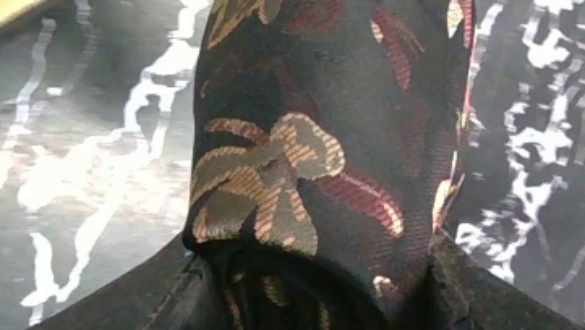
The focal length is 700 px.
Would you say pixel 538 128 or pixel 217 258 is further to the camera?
pixel 538 128

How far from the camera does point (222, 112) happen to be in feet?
0.395

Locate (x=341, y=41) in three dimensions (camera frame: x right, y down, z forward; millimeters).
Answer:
(8, -21, 118)

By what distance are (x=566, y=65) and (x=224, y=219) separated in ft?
1.035

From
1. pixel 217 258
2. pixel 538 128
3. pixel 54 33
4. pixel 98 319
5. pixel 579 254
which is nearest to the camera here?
pixel 98 319

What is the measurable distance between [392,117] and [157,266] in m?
0.045

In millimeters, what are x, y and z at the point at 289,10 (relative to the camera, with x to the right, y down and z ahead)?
(0, -27, 121)

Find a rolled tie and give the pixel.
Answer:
[328, 68]

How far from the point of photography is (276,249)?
4.25 inches

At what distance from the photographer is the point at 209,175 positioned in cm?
11.7

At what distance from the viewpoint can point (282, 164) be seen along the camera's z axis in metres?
0.110

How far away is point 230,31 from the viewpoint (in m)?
0.128

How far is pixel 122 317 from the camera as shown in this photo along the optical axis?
87 mm

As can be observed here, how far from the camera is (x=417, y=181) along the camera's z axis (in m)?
0.116

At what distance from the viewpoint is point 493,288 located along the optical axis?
9.7cm

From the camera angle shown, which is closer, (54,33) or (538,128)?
(54,33)

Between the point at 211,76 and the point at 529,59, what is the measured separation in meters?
0.277
